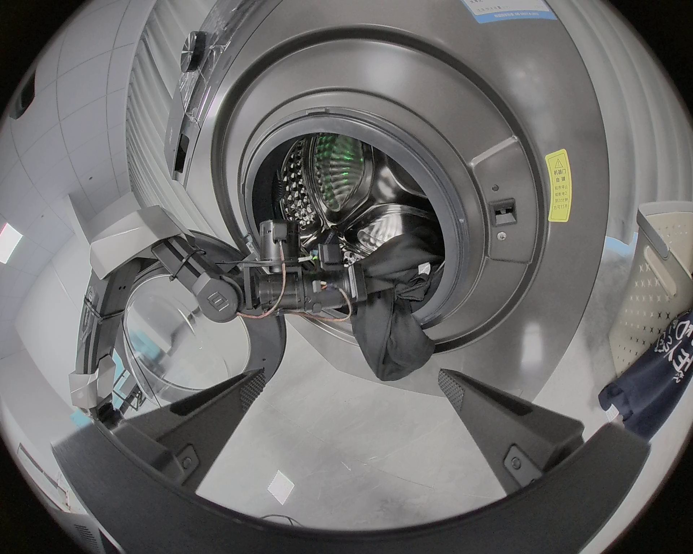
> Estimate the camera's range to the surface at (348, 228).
Around 23.4 inches.
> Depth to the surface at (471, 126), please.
Around 3.7 inches.
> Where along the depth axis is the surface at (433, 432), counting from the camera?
Around 13.7 inches.
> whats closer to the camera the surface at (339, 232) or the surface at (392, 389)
The surface at (392, 389).
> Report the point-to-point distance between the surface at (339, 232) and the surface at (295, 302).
Around 17.1 inches.
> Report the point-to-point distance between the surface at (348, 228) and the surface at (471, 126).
Around 20.1 inches.
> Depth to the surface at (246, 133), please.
Around 6.9 inches.
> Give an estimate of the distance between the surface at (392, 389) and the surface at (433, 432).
Around 6.8 inches.
